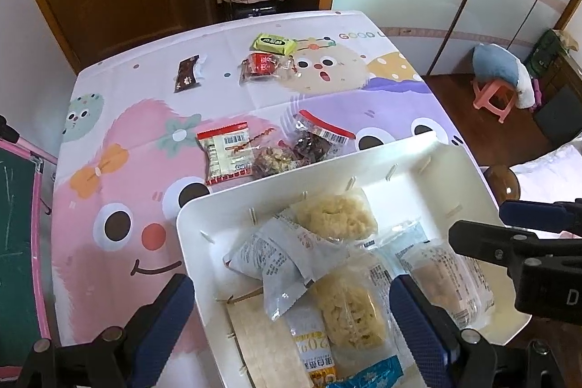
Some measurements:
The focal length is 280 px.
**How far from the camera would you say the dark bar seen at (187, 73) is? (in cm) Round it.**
42 cm

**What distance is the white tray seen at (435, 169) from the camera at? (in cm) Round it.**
33 cm

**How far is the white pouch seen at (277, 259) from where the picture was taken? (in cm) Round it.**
24 cm

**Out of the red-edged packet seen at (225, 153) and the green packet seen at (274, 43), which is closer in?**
the red-edged packet

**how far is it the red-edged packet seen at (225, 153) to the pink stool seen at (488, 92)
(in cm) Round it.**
166 cm

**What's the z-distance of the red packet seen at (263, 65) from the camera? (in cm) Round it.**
39 cm

